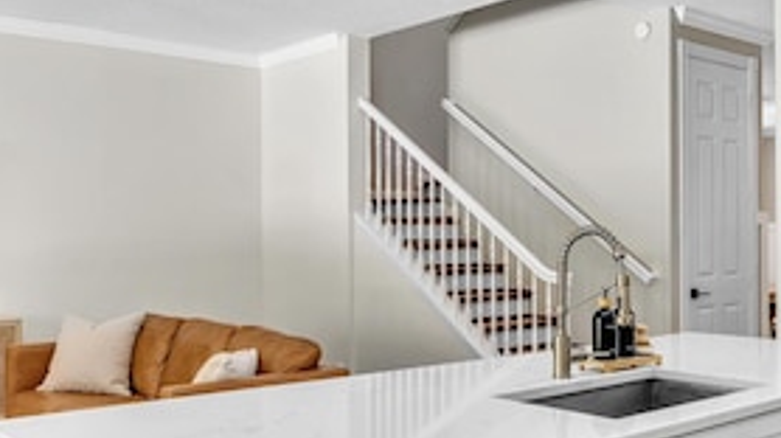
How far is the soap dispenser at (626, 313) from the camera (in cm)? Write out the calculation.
Edges: (622, 270), (622, 358)
True size ≈ 24.1 cm
Size in the image = 358 − 270 = 88 px
Focal length ≈ 940 px
Depth = focal length × true size / size in the image = 940 × 24.1 / 88 = 257.4 cm
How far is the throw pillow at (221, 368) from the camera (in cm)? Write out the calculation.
Edges: (194, 375), (259, 366)
True size ≈ 27.7 cm
Size in the image = √((259 − 194)² + (375 − 366)²) = 66 px
Depth = focal length × true size / size in the image = 940 × 27.7 / 66 = 394.5 cm
